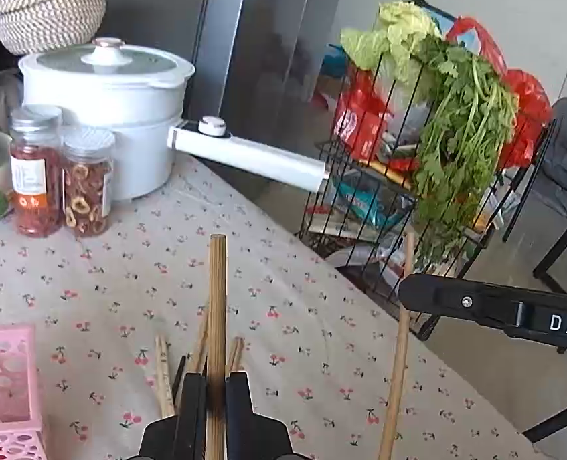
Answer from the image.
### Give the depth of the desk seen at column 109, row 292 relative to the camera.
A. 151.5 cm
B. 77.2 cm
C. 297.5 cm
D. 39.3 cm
D

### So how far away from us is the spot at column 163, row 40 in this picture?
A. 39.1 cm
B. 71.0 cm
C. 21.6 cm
B

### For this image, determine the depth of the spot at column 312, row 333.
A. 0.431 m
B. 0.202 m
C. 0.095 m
A

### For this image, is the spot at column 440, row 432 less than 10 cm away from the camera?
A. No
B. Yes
A

